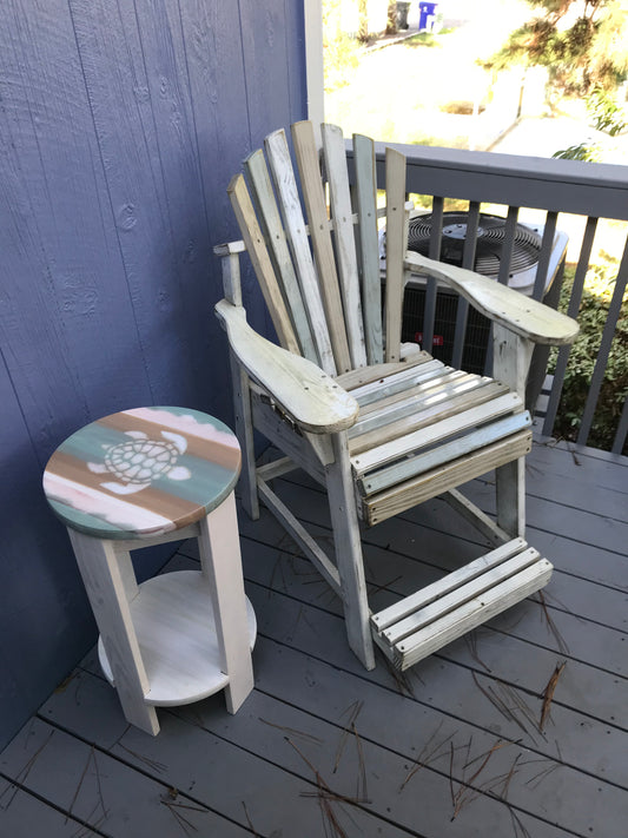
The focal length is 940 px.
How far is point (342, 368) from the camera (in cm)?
275.6
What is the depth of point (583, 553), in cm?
271.9
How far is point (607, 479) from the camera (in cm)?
297.9
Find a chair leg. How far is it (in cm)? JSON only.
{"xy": [349, 553], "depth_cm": 230.5}
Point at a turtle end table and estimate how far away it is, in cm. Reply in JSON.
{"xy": [147, 510], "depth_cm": 196.3}
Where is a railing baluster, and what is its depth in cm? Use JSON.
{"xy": [572, 312], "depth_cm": 290.1}
